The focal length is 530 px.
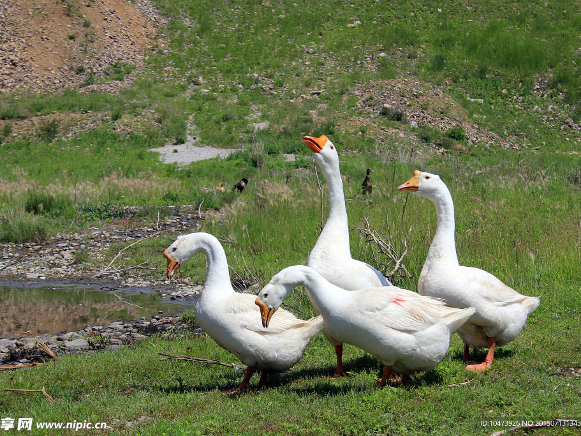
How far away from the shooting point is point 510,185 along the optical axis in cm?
1147

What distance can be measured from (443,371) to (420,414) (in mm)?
1022

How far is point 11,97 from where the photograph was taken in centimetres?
2931

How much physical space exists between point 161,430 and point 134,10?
3644 centimetres

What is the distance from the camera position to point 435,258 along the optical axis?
521 centimetres

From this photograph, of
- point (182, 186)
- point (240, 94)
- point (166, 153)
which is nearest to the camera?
point (182, 186)

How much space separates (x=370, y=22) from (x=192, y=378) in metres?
32.9

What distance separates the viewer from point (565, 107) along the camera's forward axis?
28.7 metres

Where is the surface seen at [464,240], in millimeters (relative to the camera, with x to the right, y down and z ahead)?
(2866, 378, 8700)

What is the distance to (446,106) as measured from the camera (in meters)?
27.3

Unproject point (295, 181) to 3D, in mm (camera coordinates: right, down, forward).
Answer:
(123, -869, 12695)

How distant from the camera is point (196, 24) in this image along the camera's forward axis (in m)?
34.8

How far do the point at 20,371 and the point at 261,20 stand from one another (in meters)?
32.2

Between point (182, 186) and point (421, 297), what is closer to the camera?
point (421, 297)

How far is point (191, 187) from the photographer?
17410 millimetres

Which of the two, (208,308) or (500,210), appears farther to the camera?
(500,210)

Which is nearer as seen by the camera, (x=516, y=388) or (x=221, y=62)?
(x=516, y=388)

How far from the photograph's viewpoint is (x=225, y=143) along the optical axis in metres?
22.8

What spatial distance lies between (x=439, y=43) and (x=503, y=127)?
28.6ft

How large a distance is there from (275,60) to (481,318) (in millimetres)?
28047

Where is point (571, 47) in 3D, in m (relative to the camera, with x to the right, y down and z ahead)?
(16.78, -10.18, 31.52)

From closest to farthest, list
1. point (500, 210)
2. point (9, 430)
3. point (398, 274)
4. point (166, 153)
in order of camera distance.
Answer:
1. point (9, 430)
2. point (398, 274)
3. point (500, 210)
4. point (166, 153)

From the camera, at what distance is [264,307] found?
438 cm
